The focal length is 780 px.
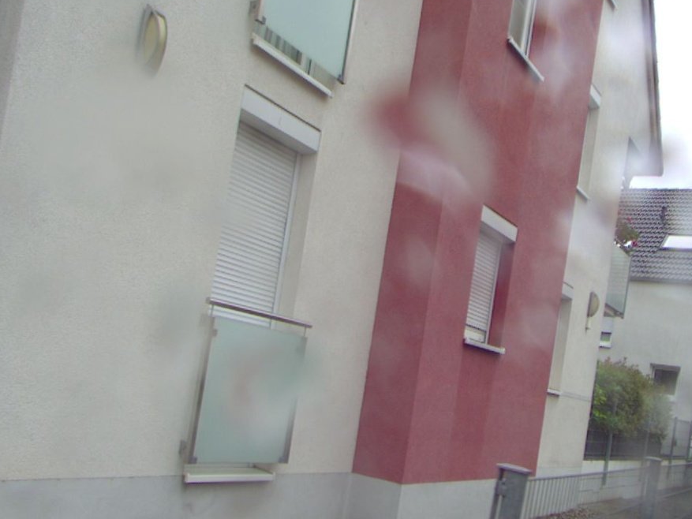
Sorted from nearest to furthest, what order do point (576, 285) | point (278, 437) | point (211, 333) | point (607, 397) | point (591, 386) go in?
point (211, 333) → point (278, 437) → point (576, 285) → point (591, 386) → point (607, 397)

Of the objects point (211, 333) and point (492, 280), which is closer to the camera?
point (211, 333)

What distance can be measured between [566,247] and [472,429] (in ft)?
9.59

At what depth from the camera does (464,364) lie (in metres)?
7.23

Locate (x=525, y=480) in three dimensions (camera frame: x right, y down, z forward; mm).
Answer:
(2092, 2458, 8709)

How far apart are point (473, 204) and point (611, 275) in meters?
6.49

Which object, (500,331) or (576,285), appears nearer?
(500,331)

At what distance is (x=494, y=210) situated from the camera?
7.58 metres

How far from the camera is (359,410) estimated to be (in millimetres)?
6733

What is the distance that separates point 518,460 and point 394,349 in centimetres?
275

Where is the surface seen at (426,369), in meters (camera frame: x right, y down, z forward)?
(0.70, 0.91, 6.60)

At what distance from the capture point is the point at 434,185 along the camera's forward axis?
22.4 feet

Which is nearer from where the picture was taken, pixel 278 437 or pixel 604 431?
pixel 278 437

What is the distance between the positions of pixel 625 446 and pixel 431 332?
10.2m

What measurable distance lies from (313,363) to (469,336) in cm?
214

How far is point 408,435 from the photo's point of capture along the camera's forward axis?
21.2 feet

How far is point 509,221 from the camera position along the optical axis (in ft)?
25.9

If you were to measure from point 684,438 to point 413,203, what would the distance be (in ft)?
54.1

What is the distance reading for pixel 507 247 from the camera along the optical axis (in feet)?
26.7

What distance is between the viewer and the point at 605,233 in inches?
484

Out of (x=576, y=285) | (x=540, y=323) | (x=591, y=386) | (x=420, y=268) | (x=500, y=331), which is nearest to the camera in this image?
(x=420, y=268)

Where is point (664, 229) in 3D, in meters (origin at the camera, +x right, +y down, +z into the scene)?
(11.28, -1.03, 27.23)

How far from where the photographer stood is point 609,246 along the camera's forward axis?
41.2 feet
